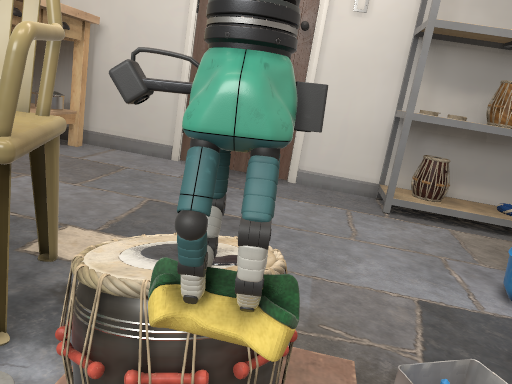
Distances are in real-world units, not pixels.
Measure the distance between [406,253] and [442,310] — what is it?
525 mm

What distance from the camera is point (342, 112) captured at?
2.898 meters

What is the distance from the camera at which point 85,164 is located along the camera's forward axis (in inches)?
101.63

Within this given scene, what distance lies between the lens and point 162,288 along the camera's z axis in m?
0.283

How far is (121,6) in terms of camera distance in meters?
2.976

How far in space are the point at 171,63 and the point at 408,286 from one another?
2194 millimetres

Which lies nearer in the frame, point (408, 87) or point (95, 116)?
point (408, 87)

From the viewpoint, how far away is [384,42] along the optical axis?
9.091 feet

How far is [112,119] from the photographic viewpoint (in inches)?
124.10

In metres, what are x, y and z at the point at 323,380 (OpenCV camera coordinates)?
(0.146, 0.408, 0.949)

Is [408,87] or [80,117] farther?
[80,117]

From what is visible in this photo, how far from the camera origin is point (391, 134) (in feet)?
9.428

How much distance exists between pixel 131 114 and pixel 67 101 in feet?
1.615

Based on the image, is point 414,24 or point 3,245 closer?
point 3,245

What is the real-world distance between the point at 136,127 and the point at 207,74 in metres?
3.013

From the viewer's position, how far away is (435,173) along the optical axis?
2604 mm

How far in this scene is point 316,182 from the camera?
3007mm

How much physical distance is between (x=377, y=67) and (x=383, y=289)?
69.28 inches

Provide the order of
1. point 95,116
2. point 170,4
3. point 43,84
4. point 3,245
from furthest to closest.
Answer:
1. point 95,116
2. point 170,4
3. point 43,84
4. point 3,245

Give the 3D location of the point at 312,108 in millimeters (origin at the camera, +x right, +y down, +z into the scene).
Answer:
(36, -54, 283)

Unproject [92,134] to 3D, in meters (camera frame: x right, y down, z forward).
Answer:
(-1.186, -0.417, 3.184)

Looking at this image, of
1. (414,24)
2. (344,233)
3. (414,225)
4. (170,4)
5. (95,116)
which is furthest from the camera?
(95,116)

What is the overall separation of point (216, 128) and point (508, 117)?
8.795ft
